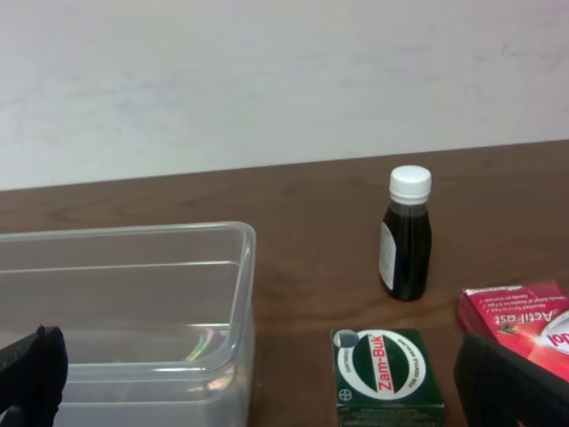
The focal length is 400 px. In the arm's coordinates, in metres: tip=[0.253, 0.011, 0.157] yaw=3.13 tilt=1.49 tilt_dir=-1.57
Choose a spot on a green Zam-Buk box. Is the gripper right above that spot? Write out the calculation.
Green Zam-Buk box: pixel (389, 399)
Spot straight below the gripper: below the image
Error right in the image ≈ 0.056 m
Error up in the image ≈ 0.088 m
Image right, in the arm's axes = (cos(yaw), sin(yaw)) = (cos(3.13), sin(3.13)) = (-1.000, 0.012)
Image up, in the arm's axes = (-sin(yaw), cos(yaw)) = (-0.012, -1.000)
Move = error right × image right + error up × image up = 0.056 × (-1.000, 0.012) + 0.088 × (-0.012, -1.000) = (-0.057, -0.087) m
Goal = tip + move = (0.253, 0.011) + (-0.057, -0.087) = (0.196, -0.076) m
Length of the move = √((-0.057)² + (-0.087)²) = 0.104 m
Lined up (within 0.02 m)? 0.104 ≥ 0.02, so no
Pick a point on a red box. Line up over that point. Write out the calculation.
Red box: pixel (527, 315)
Spot straight below the gripper: below the image
Error right in the image ≈ 0.162 m
Error up in the image ≈ 0.136 m
Image right, in the arm's axes = (cos(yaw), sin(yaw)) = (cos(3.13), sin(3.13)) = (-1.000, 0.012)
Image up, in the arm's axes = (-sin(yaw), cos(yaw)) = (-0.012, -1.000)
Move = error right × image right + error up × image up = 0.162 × (-1.000, 0.012) + 0.136 × (-0.012, -1.000) = (-0.164, -0.134) m
Goal = tip + move = (0.253, 0.011) + (-0.164, -0.134) = (0.089, -0.123) m
Length of the move = √((-0.164)² + (-0.134)²) = 0.212 m
Lined up before moving (within 0.02 m)? 0.212 ≥ 0.02, so no
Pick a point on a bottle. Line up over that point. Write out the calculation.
Bottle: pixel (405, 229)
Spot straight below the gripper: below the image
Error right in the image ≈ 0.098 m
Error up in the image ≈ 0.197 m
Image right, in the arm's axes = (cos(yaw), sin(yaw)) = (cos(3.13), sin(3.13)) = (-1.000, 0.012)
Image up, in the arm's axes = (-sin(yaw), cos(yaw)) = (-0.012, -1.000)
Move = error right × image right + error up × image up = 0.098 × (-1.000, 0.012) + 0.197 × (-0.012, -1.000) = (-0.100, -0.196) m
Goal = tip + move = (0.253, 0.011) + (-0.100, -0.196) = (0.153, -0.185) m
Length of the move = √((-0.100)² + (-0.196)²) = 0.220 m
Lined up before moving (within 0.02 m)? 0.220 ≥ 0.02, so no
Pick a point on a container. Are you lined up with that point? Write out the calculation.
Container: pixel (140, 287)
Spot straight below the gripper: below the image
Error right in the image ≈ -0.122 m
Error up in the image ≈ 0.195 m
Image right, in the arm's axes = (cos(yaw), sin(yaw)) = (cos(3.13), sin(3.13)) = (-1.000, 0.012)
Image up, in the arm's axes = (-sin(yaw), cos(yaw)) = (-0.012, -1.000)
Move = error right × image right + error up × image up = -0.122 × (-1.000, 0.012) + 0.195 × (-0.012, -1.000) = (0.120, -0.196) m
Goal = tip + move = (0.253, 0.011) + (0.120, -0.196) = (0.373, -0.185) m
Length of the move = √(0.120² + (-0.196)²) = 0.230 m
Lined up (within 0.02 m)? 0.230 ≥ 0.02, so no
